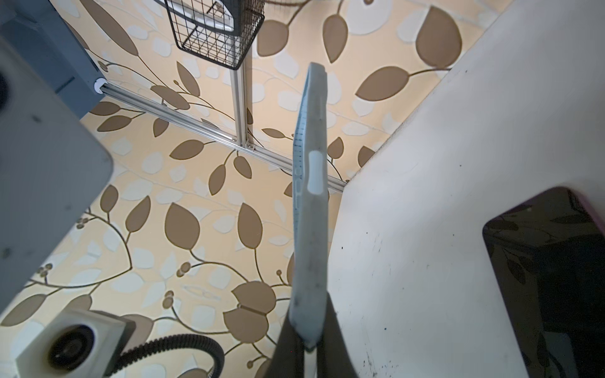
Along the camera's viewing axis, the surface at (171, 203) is seventy centimetres out.
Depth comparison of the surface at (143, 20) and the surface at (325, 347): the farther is the surface at (143, 20).
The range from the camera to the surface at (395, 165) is forty-five centimetres.
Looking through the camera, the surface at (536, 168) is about eighteen centimetres away.
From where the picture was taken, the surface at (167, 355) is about fifty-six centimetres away.
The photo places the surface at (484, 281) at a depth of nineteen centimetres.
